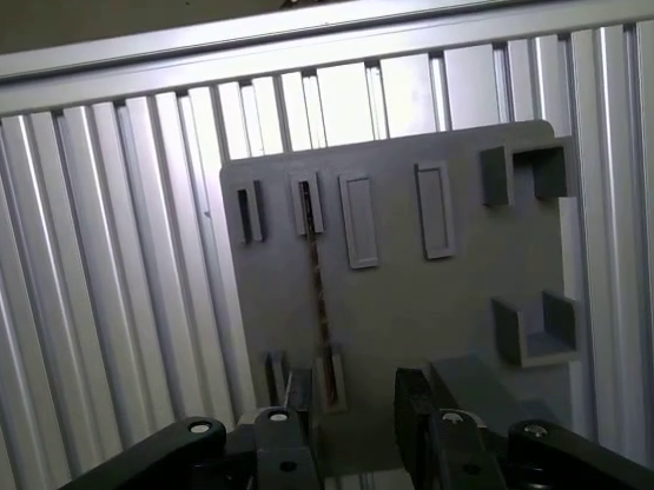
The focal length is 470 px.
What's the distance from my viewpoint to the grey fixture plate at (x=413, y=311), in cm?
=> Around 29.7 cm
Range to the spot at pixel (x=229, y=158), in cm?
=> Around 29.3 cm
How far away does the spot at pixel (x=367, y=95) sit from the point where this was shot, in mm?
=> Around 290 mm
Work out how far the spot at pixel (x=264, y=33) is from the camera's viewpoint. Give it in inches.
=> Around 11.2 in
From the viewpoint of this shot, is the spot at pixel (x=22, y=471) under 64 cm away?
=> Yep
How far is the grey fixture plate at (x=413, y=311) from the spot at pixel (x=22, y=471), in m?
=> Around 0.290 m
